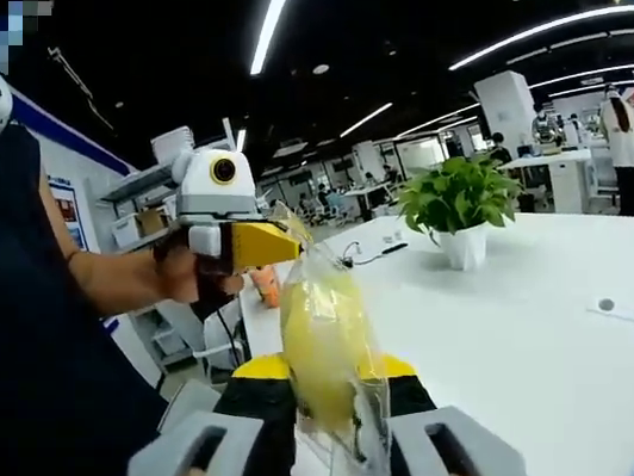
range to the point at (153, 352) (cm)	202.2
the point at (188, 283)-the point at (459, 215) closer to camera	point at (188, 283)
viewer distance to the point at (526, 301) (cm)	38.6
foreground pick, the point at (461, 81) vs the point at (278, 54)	point at (278, 54)
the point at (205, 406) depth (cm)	28.2
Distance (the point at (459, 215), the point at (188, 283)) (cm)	61.2
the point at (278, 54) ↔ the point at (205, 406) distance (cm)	327.3
